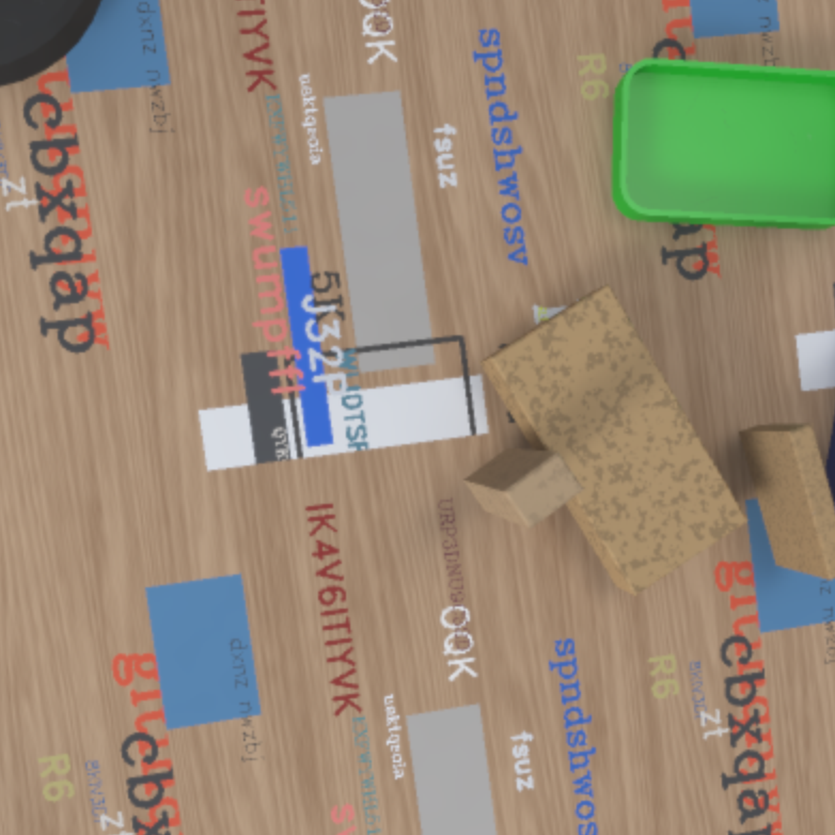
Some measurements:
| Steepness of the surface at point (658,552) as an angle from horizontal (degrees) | 0 |
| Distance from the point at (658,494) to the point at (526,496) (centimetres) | 7.8 |
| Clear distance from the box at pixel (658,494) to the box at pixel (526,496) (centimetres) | 0.7 |
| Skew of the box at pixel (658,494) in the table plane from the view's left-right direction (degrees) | 58 |
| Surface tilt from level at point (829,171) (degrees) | 0 |
